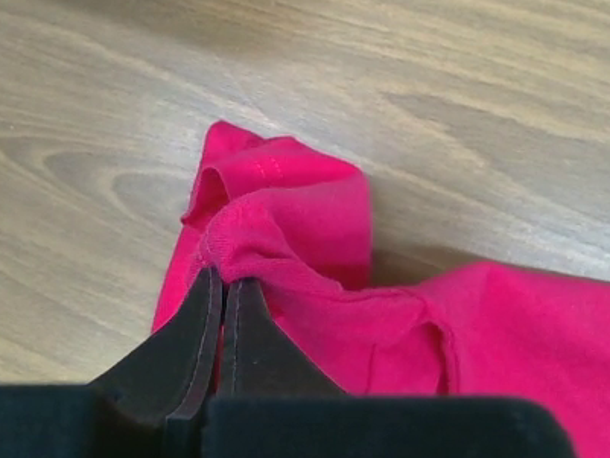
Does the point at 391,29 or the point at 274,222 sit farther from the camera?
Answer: It's the point at 391,29.
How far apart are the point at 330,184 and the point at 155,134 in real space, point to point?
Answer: I get 94 millimeters.
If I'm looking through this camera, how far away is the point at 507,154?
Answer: 254 millimeters, roughly.
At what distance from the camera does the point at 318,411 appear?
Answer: Depth: 34 millimeters.
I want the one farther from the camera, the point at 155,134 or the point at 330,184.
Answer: the point at 155,134
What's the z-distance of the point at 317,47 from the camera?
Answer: Somewhere near 259 millimeters.
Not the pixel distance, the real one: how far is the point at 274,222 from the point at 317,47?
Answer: About 115 millimeters.
